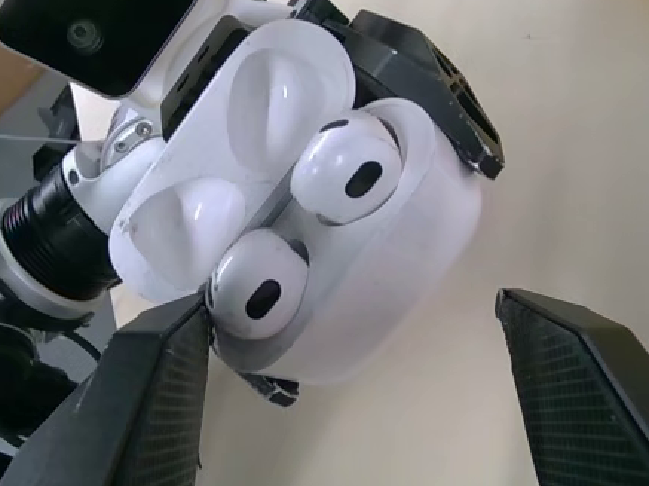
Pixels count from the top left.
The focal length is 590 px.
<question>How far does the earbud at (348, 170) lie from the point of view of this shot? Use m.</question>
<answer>0.096 m.</answer>
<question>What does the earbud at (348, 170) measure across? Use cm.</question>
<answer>1.6 cm.</answer>
